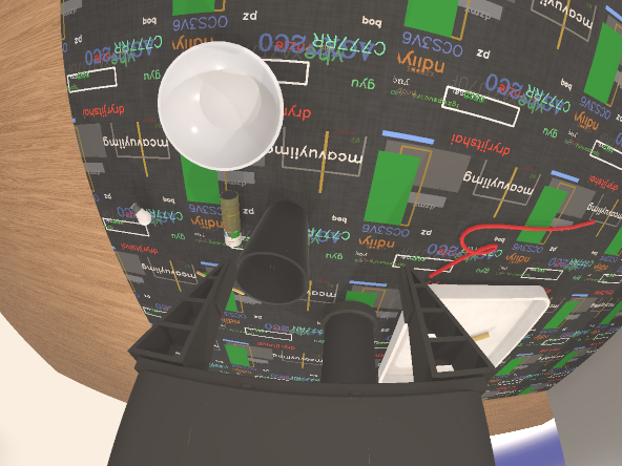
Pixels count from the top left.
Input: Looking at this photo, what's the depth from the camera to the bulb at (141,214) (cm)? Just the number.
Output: 35.8
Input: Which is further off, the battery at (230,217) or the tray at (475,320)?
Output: tray
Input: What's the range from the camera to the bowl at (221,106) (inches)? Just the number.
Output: 10.8
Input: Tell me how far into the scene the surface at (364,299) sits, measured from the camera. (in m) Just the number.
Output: 0.440
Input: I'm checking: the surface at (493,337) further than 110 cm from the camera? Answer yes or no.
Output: no
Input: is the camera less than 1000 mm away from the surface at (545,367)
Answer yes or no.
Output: yes
